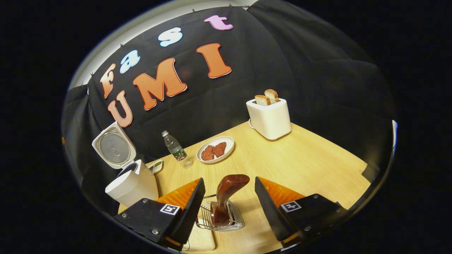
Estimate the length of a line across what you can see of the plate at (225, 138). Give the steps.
Physical span ≈ 20.3 cm
Opposite edges: (197, 158), (234, 141)
Span in pixels = √((234 - 197)² + (158 - 141)²) = 41 px
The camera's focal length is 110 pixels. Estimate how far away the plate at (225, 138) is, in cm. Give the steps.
Depth = focal length × physical span / span in pixels = 110 × 20.3 / 41 = 54.5 cm
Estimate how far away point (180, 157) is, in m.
0.480
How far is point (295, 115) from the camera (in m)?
0.821
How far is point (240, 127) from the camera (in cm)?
70.3
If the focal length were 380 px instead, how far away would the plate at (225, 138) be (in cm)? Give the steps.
Depth = focal length × physical span / span in pixels = 380 × 20.3 / 41 = 188.1 cm
